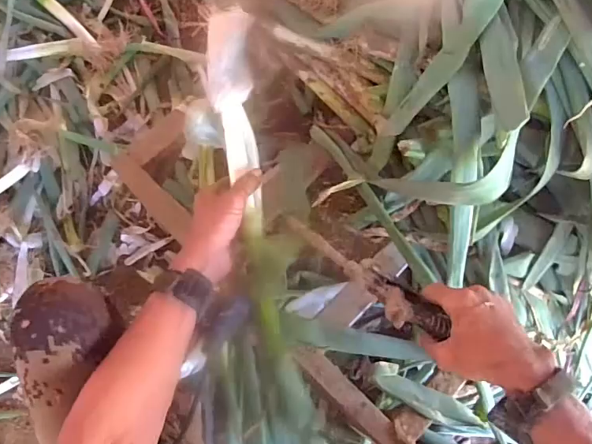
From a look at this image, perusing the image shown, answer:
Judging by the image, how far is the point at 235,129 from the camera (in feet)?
1.891

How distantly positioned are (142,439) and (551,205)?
536mm

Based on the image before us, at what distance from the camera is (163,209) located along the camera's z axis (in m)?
0.637

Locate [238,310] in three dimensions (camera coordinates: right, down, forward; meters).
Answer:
(-0.059, 0.092, 0.494)

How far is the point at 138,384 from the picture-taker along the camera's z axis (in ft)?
1.230

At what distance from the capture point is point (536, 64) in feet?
1.351

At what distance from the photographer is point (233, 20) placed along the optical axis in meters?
0.561

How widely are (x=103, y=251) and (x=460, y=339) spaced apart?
2.327 feet

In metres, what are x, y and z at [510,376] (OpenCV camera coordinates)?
(0.196, 0.138, 0.392)

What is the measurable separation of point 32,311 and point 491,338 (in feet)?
1.385

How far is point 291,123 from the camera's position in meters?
1.017

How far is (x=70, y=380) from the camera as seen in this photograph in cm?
38.5

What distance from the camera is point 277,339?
1.722 feet

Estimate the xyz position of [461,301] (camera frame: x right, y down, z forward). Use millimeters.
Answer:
(159, 76, 441)

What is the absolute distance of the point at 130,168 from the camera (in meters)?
0.645

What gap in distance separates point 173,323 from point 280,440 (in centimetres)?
48.9
